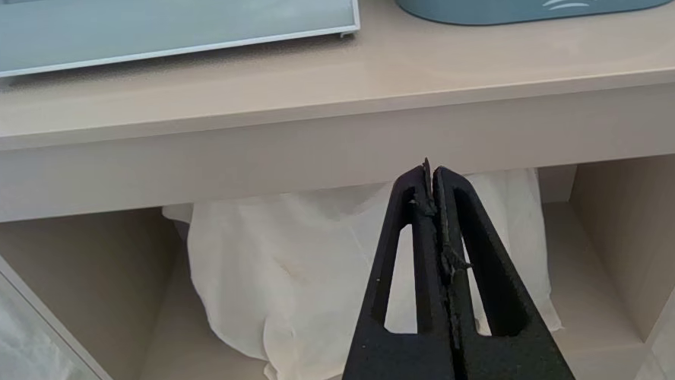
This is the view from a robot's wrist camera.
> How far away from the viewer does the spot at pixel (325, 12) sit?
Somewhere near 48.5 cm.
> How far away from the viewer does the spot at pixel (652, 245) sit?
Somewhere near 66.8 cm.
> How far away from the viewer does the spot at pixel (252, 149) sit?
Somewhere near 46.5 cm.
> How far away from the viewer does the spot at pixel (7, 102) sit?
Somewhere near 49.7 cm.
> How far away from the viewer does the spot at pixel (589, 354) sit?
Somewhere near 73.0 cm.
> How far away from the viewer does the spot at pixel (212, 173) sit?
Somewhere near 48.6 cm.
